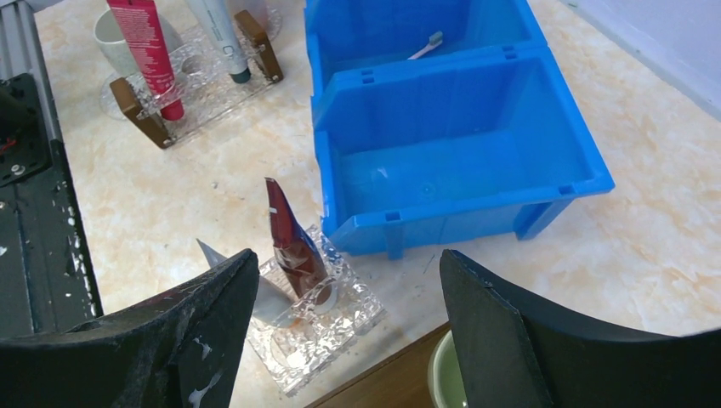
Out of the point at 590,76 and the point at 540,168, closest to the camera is the point at 540,168.
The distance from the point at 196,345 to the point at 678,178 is 19.3in.
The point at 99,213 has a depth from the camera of 17.7in.
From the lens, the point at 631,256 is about 14.3in away.
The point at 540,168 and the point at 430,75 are 5.7in apart.
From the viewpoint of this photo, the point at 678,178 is 15.4in away.
